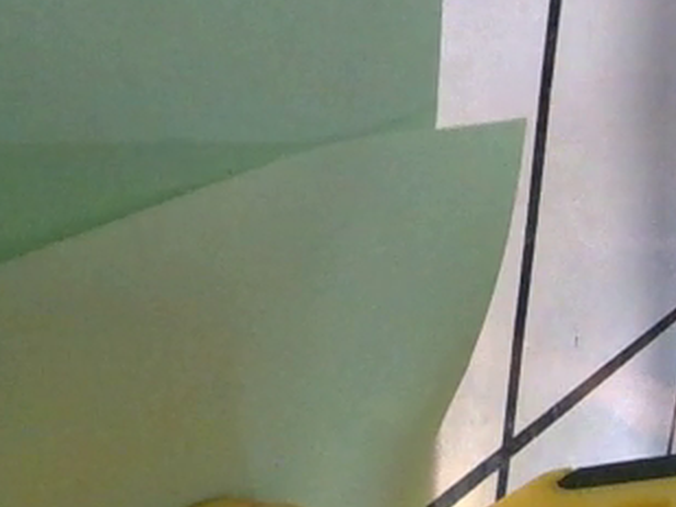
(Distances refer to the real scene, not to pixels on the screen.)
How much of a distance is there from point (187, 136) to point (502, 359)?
0.082 m

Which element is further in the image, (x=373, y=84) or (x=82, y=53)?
(x=373, y=84)

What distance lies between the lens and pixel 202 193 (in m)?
0.080

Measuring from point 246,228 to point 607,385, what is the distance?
12.7 cm

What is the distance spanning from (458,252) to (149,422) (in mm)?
52

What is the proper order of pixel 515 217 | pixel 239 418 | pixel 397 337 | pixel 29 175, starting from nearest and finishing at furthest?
1. pixel 29 175
2. pixel 239 418
3. pixel 397 337
4. pixel 515 217

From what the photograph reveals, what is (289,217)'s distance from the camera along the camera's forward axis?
88 millimetres

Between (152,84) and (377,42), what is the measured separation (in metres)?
0.033

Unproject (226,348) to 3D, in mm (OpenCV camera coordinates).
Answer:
(-11, 9, 85)

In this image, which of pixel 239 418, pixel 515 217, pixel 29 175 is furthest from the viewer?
pixel 515 217

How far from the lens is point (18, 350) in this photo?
0.219ft

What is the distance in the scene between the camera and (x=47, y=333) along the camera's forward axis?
6.8cm

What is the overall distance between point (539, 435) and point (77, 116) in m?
0.121

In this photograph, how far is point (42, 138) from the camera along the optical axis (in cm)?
6.5

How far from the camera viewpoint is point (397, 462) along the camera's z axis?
0.117 m

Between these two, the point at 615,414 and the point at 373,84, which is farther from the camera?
the point at 615,414

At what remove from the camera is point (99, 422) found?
0.245 ft

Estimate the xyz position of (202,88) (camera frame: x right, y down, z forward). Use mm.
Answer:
(-12, -15, 77)

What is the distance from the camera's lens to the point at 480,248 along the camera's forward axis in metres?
0.122

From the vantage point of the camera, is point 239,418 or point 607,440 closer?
point 239,418

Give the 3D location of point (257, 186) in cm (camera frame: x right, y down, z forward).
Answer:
(-0.8, -0.7, 8.5)

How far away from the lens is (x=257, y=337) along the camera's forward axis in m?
0.088
